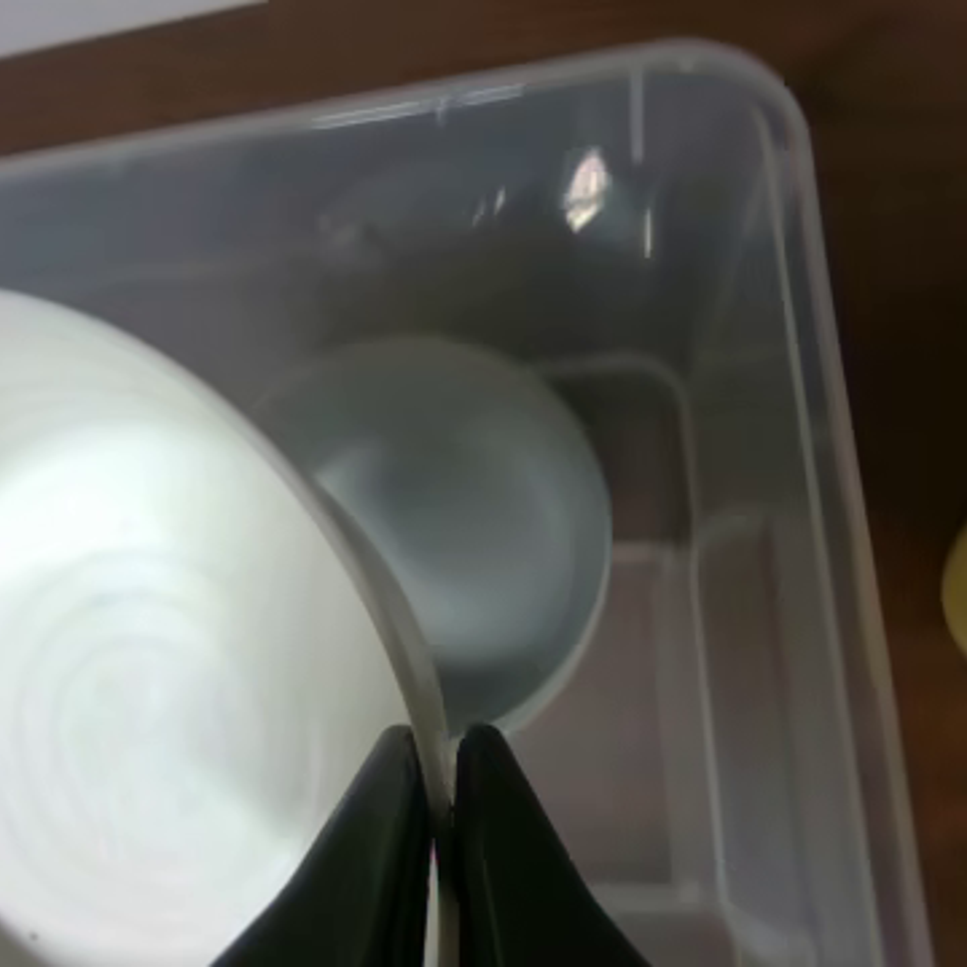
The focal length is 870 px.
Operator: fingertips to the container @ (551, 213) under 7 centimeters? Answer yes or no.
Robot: no
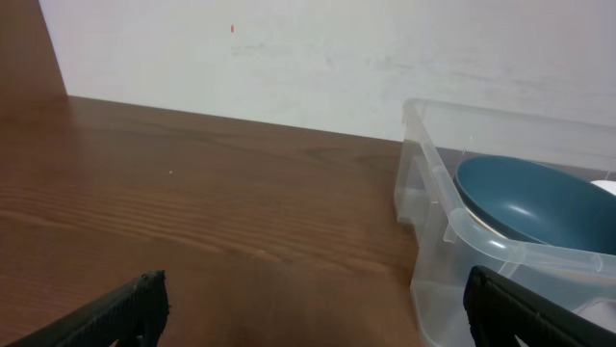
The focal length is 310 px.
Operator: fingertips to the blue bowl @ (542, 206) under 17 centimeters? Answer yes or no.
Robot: no
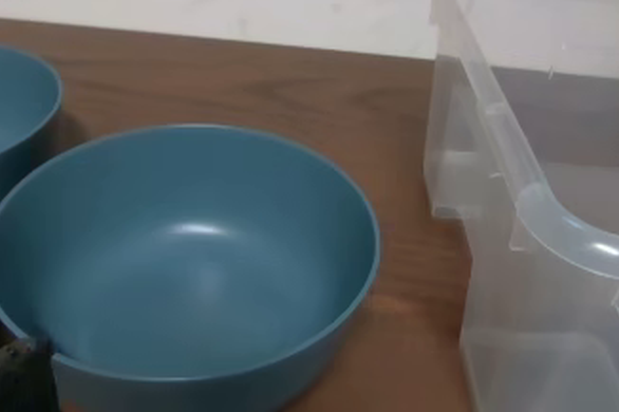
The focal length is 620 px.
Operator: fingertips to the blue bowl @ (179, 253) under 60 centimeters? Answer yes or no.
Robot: yes
